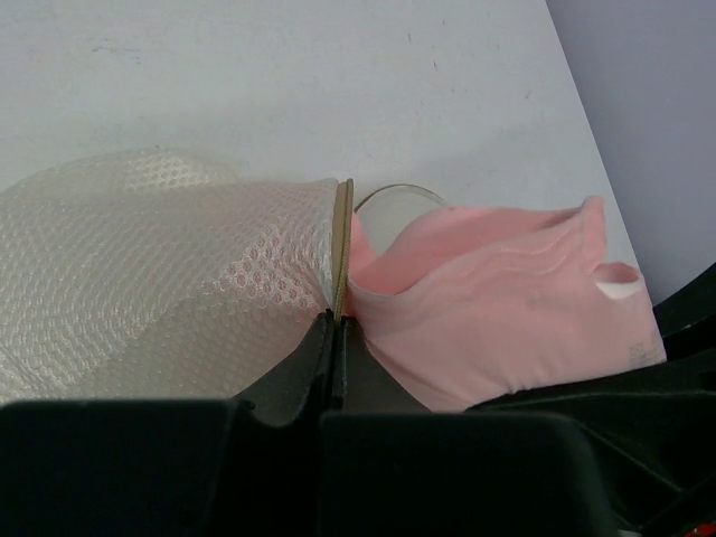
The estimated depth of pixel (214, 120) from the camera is 30 cm.
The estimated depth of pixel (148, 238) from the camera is 24 cm.
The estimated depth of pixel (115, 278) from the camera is 23 cm.
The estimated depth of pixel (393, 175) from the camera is 37 cm.
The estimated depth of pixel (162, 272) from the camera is 23 cm.
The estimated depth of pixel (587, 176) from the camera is 55 cm.
